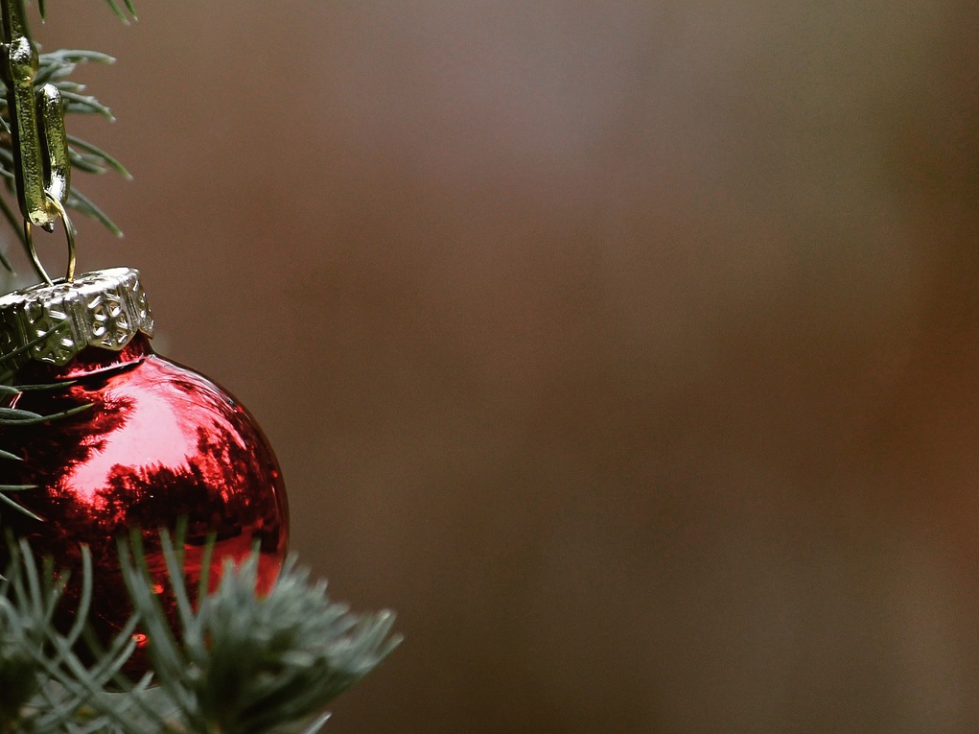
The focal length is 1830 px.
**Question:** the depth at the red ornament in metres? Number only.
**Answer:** 0.194

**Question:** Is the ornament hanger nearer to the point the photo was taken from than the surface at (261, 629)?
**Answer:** Nope.

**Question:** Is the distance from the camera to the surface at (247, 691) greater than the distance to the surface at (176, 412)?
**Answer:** Nope.

